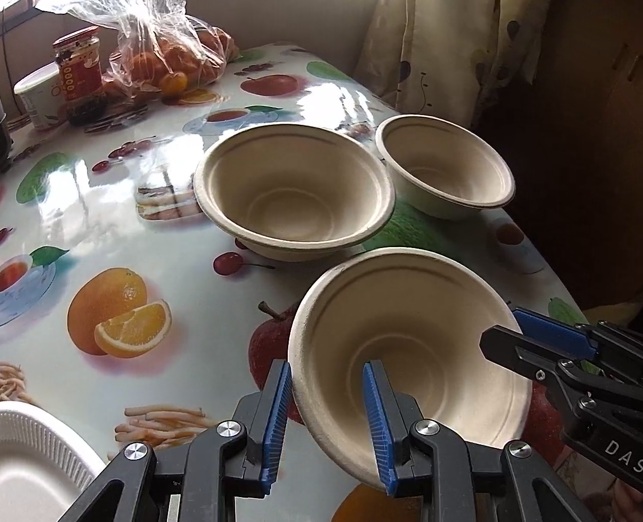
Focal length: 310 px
please estimate depth for pixel <358, 85>
Tell me briefly. Answer: Roughly 0.419 meters.
please estimate depth for pixel <582, 182>
Tell me briefly. Answer: Roughly 0.618 meters.
please estimate depth for pixel <281, 409>
Tell me briefly. Answer: Roughly 0.093 meters.
